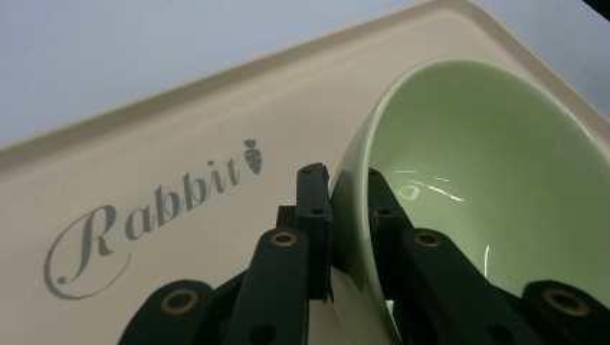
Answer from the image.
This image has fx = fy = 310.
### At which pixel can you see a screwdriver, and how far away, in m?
This image doesn't seem to have a screwdriver in it.

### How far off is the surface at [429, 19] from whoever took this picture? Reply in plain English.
Close to 0.263m.

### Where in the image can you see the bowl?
[476, 178]

